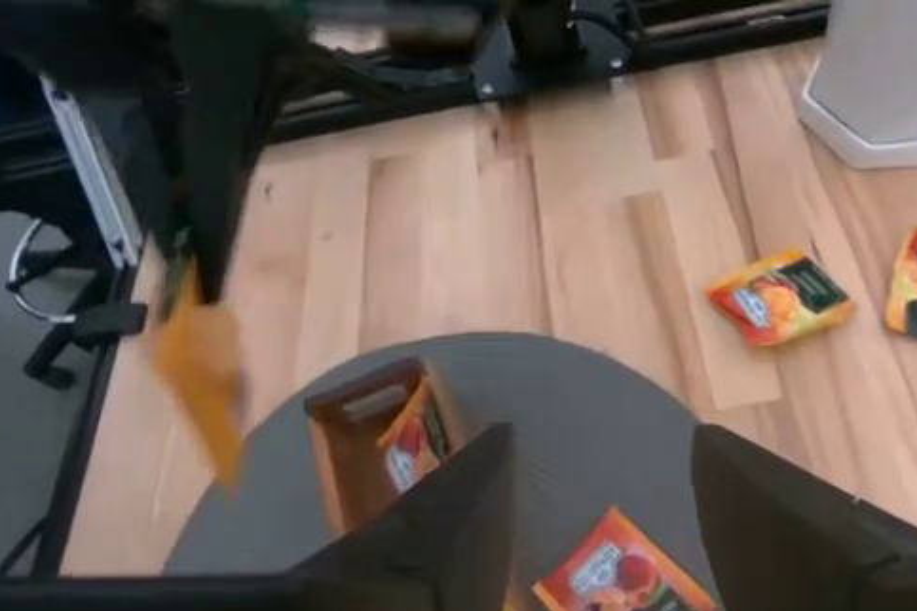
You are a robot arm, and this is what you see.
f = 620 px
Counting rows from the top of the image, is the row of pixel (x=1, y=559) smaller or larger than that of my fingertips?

larger

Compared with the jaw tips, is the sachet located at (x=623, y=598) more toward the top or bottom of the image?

bottom

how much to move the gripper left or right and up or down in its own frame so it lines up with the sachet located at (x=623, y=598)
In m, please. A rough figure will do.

right: 0.03 m / down: 0.19 m

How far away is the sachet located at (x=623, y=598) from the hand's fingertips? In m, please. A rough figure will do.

approximately 0.25 m

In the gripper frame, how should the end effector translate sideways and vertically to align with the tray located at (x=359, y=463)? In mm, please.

left: 130 mm / down: 147 mm

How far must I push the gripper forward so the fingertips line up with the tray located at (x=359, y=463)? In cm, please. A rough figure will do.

approximately 23 cm

